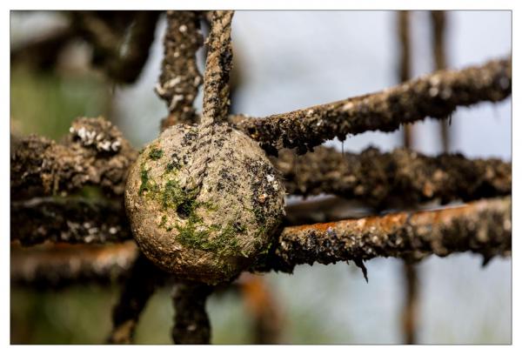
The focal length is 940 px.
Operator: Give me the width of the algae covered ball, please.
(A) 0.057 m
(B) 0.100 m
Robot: B
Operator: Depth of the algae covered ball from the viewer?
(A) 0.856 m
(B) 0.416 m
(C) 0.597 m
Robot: C
